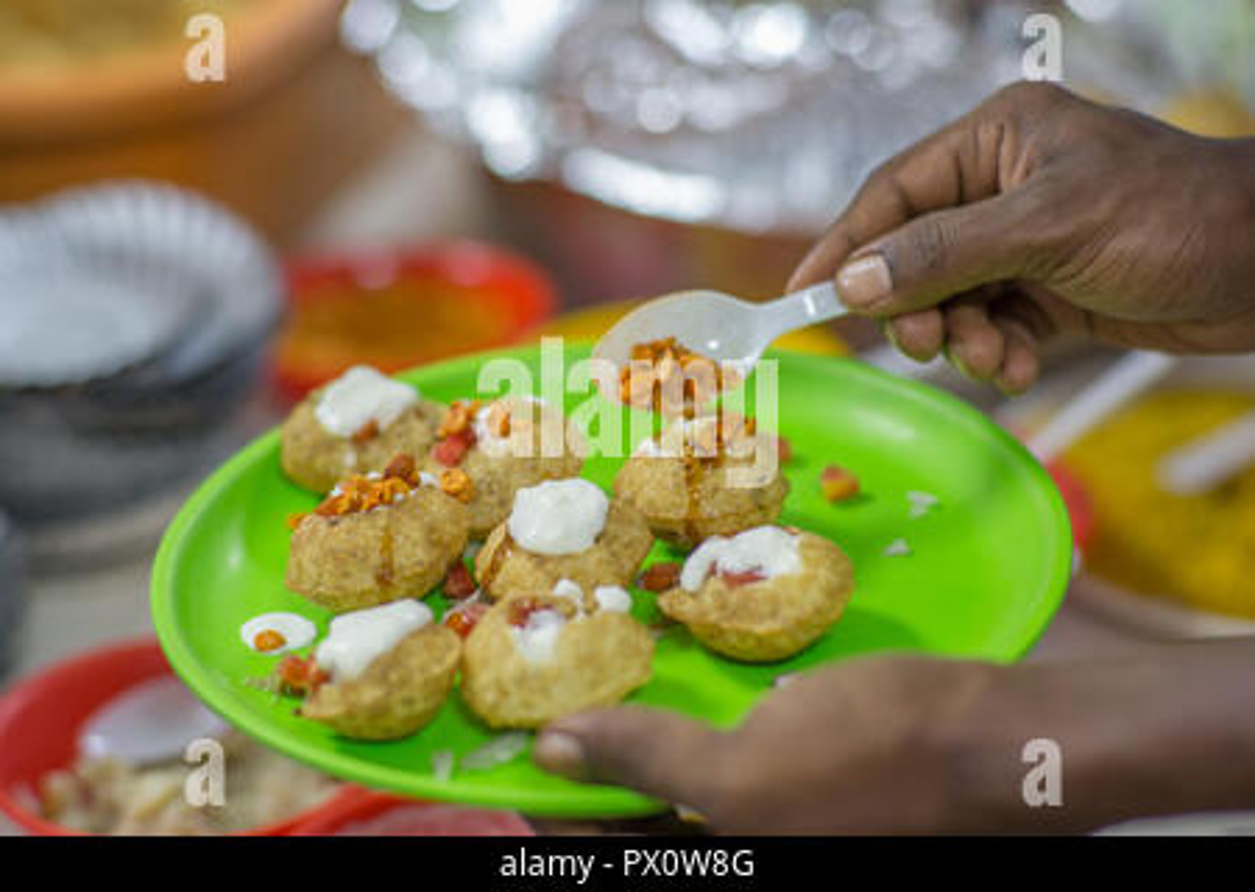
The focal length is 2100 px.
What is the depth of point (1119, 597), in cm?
73.5
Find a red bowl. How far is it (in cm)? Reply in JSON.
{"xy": [419, 271], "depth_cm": 90.8}
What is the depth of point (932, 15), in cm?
98.4
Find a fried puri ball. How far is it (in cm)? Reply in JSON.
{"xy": [550, 662], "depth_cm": 51.9}
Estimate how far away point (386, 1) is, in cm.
97.7
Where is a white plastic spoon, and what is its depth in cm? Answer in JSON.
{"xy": [720, 324], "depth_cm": 59.9}
